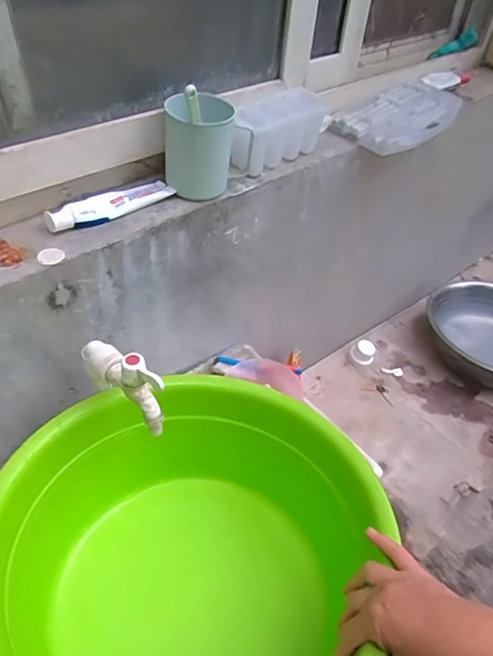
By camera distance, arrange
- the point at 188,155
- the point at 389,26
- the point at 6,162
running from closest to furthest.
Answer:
the point at 6,162 → the point at 188,155 → the point at 389,26

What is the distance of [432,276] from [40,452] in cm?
119.8

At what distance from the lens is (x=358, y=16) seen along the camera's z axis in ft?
2.74

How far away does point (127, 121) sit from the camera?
62.2 cm

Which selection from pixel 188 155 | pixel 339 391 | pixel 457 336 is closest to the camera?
pixel 188 155

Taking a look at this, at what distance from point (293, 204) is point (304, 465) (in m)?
0.40

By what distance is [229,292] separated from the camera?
81.9 cm

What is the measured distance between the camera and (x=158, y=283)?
0.70 m

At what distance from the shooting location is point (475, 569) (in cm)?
103.2

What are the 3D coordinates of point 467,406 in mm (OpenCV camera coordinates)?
(525, 187, 1236)

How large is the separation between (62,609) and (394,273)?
0.99 metres

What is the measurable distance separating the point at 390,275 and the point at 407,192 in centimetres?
24.4

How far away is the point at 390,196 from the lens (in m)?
1.04

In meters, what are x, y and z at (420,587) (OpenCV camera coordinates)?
(0.148, 0.221, 0.442)

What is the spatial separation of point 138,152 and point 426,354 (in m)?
0.94

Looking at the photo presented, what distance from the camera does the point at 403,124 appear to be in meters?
0.88

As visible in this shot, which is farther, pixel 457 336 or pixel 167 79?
pixel 457 336

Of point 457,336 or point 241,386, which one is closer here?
point 241,386

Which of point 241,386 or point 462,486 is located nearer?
point 241,386

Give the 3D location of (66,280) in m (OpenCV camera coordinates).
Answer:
(-0.204, -0.053, 0.586)

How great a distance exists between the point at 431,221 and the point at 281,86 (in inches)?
26.01

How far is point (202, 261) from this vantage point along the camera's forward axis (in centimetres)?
73.4

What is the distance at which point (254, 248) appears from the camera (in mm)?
804
